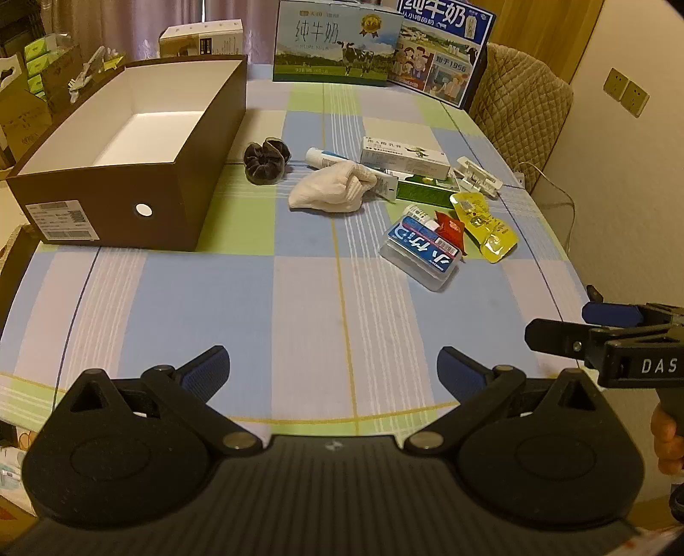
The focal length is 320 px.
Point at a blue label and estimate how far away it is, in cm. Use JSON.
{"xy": [417, 238], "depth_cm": 32.9}
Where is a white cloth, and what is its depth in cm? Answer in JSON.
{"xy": [336, 188], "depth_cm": 34.0}
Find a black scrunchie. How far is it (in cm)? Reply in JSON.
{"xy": [264, 163], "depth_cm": 38.6}
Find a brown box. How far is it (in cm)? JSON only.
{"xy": [129, 168], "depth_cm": 21.9}
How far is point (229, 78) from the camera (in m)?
0.340
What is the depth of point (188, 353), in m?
0.248
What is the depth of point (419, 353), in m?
0.281
